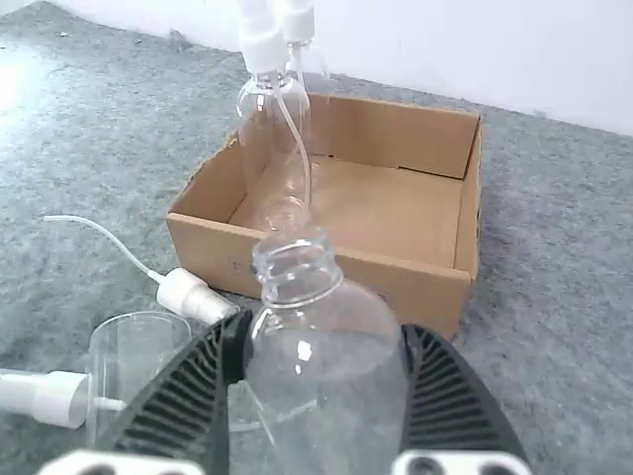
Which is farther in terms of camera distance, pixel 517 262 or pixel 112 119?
pixel 112 119

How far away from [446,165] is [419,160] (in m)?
0.025

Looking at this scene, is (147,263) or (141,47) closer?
(147,263)

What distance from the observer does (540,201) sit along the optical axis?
1.330 feet

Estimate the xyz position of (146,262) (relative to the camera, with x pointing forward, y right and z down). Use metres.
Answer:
(0.357, -0.143, 0.019)

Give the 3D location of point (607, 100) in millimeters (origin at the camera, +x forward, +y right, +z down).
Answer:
(477, 301, -148)

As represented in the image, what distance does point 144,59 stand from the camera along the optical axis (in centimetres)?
60.3

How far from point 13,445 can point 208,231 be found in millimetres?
155

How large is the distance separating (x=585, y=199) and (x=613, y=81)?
151 millimetres

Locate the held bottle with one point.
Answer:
(321,346)

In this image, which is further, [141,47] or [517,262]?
[141,47]

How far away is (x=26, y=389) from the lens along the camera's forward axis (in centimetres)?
23.6

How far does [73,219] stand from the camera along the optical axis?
39.3 centimetres

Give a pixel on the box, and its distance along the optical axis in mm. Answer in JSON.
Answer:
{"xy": [415, 287], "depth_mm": 257}

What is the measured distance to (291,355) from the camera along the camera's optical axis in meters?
0.115

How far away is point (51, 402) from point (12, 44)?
2.097 ft

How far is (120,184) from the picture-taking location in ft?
1.413

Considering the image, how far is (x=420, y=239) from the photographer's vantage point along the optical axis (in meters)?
0.368

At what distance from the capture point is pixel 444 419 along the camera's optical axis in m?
0.089
